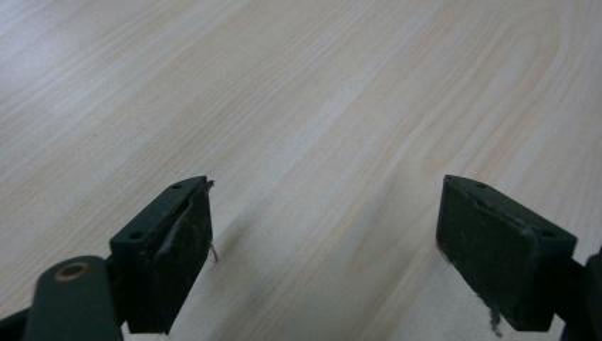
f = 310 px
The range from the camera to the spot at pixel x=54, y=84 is 143mm.
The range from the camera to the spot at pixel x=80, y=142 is 132mm.
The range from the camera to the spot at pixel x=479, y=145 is 133mm.
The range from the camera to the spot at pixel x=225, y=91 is 142mm.
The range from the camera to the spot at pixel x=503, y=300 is 70mm.
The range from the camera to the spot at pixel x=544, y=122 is 138mm.
